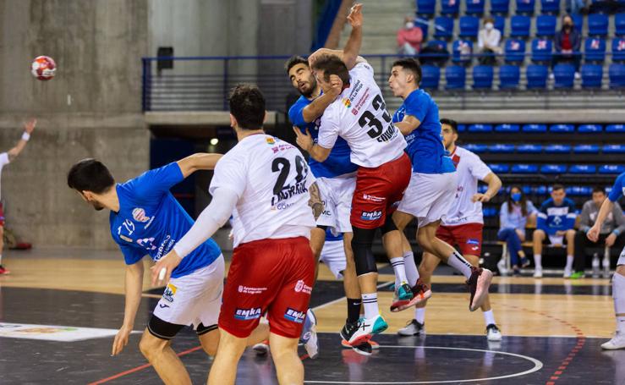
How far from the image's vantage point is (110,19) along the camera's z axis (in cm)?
2123

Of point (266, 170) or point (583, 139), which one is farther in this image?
point (583, 139)

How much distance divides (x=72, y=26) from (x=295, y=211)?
17.4 m

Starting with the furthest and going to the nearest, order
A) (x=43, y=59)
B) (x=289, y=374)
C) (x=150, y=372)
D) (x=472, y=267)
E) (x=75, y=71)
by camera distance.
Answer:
1. (x=75, y=71)
2. (x=43, y=59)
3. (x=472, y=267)
4. (x=150, y=372)
5. (x=289, y=374)

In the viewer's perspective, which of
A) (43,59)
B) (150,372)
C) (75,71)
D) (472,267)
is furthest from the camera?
(75,71)

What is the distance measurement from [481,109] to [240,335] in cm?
1543

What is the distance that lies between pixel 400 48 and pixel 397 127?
14.1 m

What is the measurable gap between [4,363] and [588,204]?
446 inches

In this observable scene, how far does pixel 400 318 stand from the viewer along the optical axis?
10.4 metres

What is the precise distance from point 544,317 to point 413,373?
152 inches

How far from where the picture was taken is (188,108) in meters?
22.3

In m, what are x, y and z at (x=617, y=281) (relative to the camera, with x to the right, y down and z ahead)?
(2.55, 0.74, 8.41)

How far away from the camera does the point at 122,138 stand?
21406mm

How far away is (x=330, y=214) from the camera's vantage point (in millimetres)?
7828

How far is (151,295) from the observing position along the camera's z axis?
12305 millimetres

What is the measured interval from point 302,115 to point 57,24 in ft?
50.3

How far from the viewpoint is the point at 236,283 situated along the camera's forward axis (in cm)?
508

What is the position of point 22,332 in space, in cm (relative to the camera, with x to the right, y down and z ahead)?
(-255, 124, 886)

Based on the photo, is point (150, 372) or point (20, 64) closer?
point (150, 372)

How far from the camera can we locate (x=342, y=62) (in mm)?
7113

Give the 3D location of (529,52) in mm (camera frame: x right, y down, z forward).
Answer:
(4391, -2830, 20406)

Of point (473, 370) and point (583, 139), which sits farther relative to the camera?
point (583, 139)

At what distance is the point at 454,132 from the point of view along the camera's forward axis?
9695 millimetres
